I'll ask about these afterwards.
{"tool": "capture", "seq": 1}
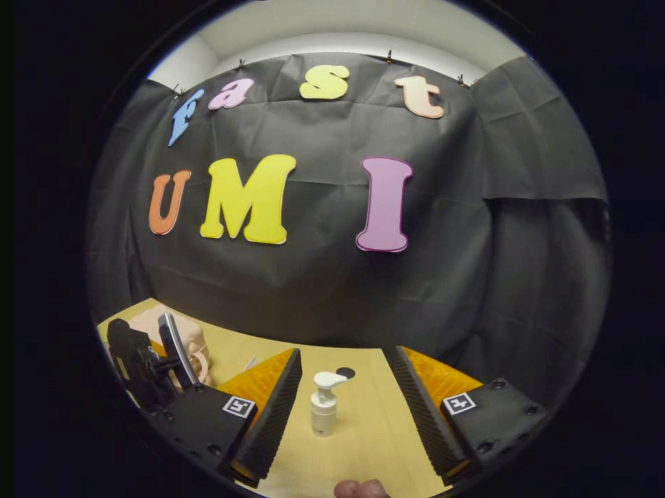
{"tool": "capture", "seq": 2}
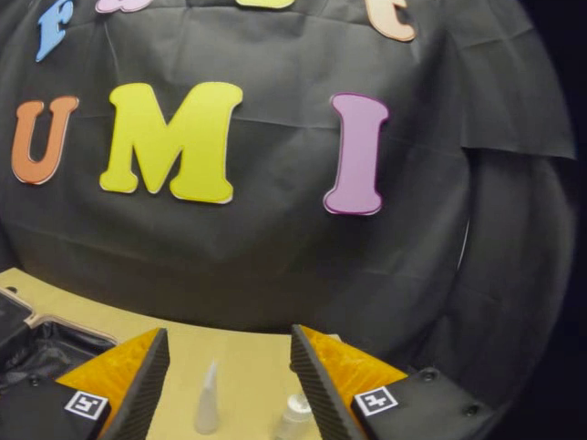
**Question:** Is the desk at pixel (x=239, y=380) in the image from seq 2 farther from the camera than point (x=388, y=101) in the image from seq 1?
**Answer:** No.

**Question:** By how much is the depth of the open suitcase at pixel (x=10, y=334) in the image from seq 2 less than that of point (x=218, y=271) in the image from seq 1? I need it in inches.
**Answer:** 14.9 inches.

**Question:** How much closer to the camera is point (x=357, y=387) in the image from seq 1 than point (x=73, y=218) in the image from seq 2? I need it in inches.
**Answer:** 8.5 inches.

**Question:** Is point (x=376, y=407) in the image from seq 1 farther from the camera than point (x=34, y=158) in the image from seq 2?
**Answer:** No.

